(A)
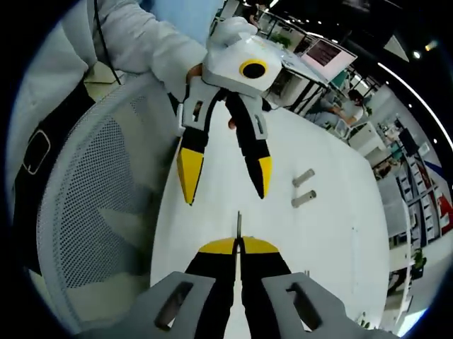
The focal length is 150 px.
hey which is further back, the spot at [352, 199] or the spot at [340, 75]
spot at [340, 75]
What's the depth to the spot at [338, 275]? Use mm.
274
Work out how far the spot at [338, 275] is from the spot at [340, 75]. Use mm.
1889
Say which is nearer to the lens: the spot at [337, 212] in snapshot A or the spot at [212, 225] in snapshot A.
spot at [212, 225] in snapshot A
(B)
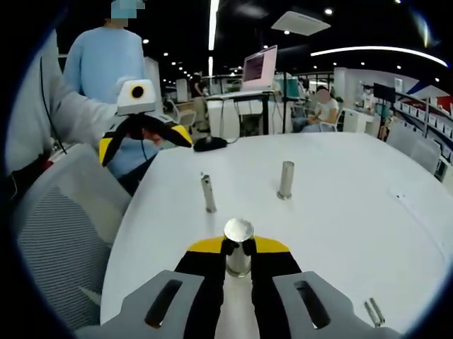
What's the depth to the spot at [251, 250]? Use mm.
90
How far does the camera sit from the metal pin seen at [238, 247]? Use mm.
94
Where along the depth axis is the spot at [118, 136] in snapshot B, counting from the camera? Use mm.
172
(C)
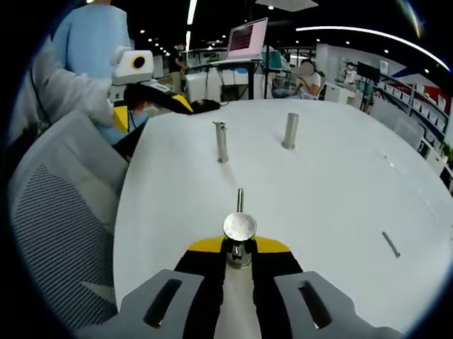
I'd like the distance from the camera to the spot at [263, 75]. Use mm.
1723
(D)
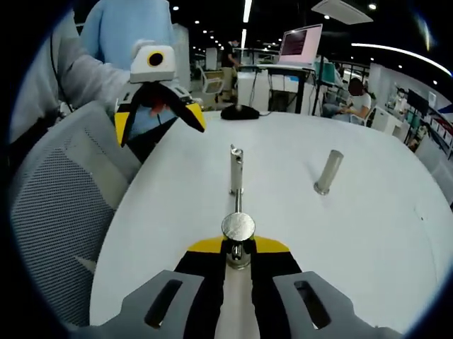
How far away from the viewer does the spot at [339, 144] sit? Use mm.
313
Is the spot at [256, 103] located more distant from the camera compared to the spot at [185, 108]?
Yes.
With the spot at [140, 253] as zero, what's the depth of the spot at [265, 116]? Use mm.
309
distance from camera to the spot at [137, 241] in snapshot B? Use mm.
172
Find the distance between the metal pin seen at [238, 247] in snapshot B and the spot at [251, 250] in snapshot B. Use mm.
10
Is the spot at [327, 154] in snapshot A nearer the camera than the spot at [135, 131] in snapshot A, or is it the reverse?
spot at [135, 131] in snapshot A
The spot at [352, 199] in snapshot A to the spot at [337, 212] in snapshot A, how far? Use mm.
161
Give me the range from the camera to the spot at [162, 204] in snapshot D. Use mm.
176
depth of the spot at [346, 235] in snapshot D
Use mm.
136
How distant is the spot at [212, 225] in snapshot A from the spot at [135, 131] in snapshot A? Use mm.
205
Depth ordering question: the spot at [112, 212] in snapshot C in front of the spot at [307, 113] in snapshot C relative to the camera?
Yes.
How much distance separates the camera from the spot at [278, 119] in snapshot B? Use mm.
1942
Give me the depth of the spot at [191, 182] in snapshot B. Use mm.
309
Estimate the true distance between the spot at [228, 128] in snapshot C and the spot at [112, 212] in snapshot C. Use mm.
289
